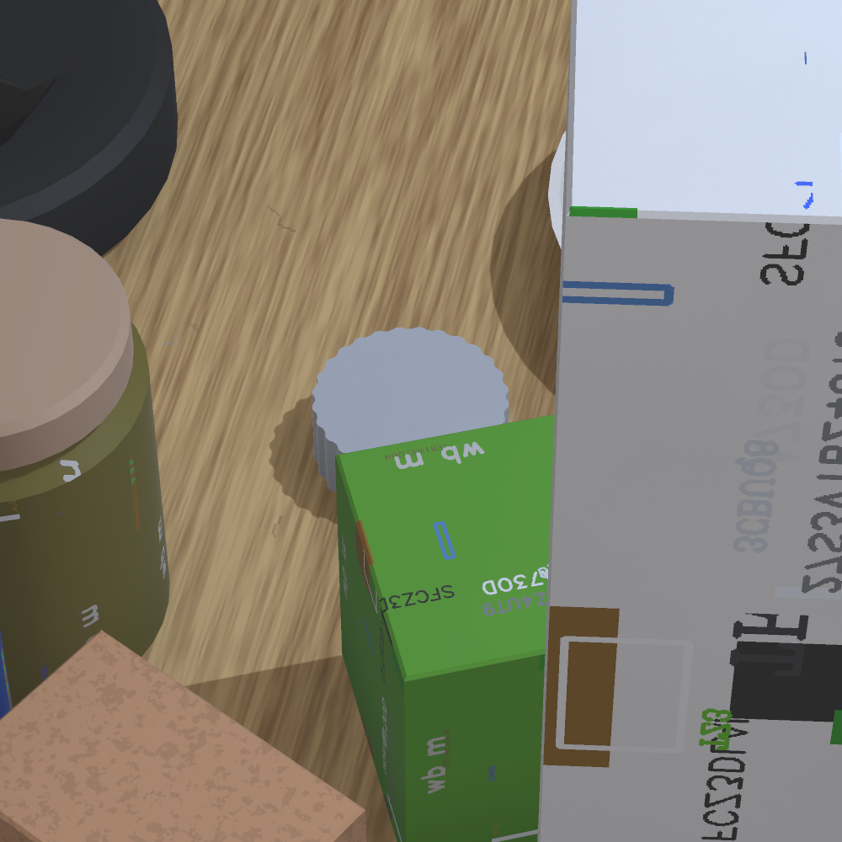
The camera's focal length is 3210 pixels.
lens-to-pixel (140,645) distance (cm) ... 77.4
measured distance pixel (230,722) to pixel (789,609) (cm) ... 17.7
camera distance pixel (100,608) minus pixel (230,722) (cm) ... 9.9
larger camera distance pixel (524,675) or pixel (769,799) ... pixel (524,675)
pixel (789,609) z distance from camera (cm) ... 50.6
